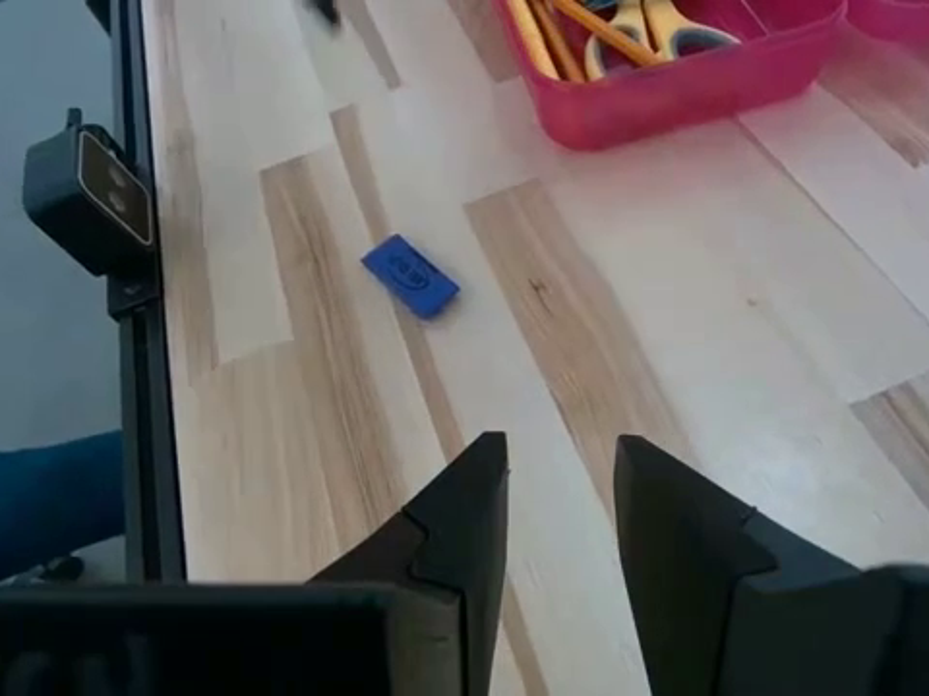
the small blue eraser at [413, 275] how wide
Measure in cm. 2.1cm
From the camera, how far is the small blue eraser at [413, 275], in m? About 0.261m.
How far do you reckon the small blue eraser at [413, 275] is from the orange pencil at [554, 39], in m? About 0.145m, straight-line.
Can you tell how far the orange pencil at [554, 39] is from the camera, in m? The camera is 0.308m from the orange pencil at [554, 39].
